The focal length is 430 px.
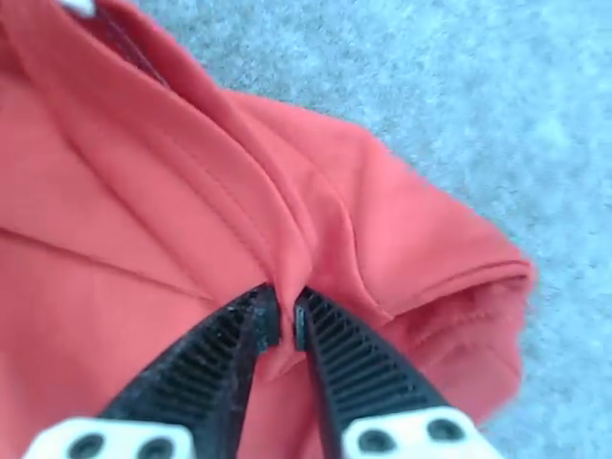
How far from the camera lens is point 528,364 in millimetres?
177

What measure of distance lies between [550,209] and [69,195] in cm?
16.7

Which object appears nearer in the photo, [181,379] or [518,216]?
[181,379]

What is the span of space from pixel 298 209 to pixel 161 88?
52 millimetres

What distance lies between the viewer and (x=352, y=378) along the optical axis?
0.294ft

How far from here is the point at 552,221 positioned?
168 mm

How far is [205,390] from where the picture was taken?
0.282ft

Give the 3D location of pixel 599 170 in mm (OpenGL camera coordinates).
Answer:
(116, 21, -169)

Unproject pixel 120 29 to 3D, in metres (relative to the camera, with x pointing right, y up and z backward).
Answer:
(-0.049, 0.053, -0.119)

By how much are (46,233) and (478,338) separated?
5.23 inches

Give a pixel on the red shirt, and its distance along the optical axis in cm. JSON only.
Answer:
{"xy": [116, 220], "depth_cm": 13.1}

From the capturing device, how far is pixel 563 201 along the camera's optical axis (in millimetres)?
167

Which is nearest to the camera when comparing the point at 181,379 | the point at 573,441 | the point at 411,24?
the point at 181,379

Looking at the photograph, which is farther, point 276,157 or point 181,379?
point 276,157

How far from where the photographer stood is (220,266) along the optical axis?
135 millimetres

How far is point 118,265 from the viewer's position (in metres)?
0.133

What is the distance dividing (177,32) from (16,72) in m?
0.045

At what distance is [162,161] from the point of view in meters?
0.128
